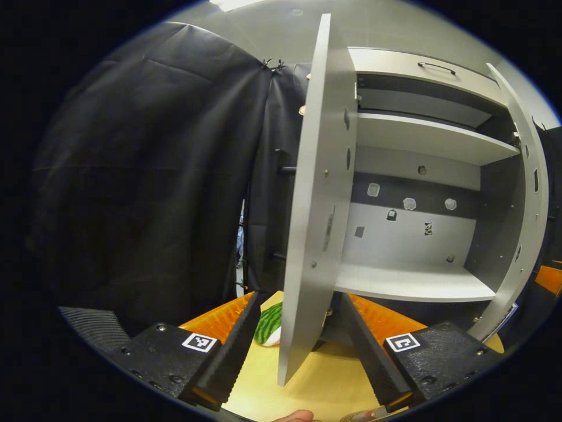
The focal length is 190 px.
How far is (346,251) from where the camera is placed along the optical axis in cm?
65.1

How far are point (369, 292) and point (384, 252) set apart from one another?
297 mm

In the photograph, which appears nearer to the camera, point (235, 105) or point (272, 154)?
point (235, 105)

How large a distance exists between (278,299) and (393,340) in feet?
2.705

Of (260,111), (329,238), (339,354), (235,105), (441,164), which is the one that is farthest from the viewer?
(260,111)

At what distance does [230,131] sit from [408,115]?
0.692 m

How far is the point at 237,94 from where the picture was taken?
2.063 feet

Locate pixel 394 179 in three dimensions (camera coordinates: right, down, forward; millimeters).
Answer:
(384, -128, 549)

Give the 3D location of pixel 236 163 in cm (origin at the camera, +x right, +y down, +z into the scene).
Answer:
(-17.7, -21.2, 70.5)

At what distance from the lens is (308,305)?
181 mm

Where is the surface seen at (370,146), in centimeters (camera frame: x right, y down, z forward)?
(30.7, -26.2, 56.8)

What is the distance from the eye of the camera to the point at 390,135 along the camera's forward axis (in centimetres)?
42.5

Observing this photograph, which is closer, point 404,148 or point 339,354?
point 339,354

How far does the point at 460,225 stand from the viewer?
1.413 ft

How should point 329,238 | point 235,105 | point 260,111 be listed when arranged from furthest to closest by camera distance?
1. point 260,111
2. point 235,105
3. point 329,238

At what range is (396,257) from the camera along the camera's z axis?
1.837 feet

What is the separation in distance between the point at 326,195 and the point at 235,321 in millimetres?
143

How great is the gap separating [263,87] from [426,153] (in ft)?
2.683

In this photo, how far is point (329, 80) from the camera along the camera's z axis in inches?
5.22

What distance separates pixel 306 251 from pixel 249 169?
26.85 inches

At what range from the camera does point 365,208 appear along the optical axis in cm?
60.6

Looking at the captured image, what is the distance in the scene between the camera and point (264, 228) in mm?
795
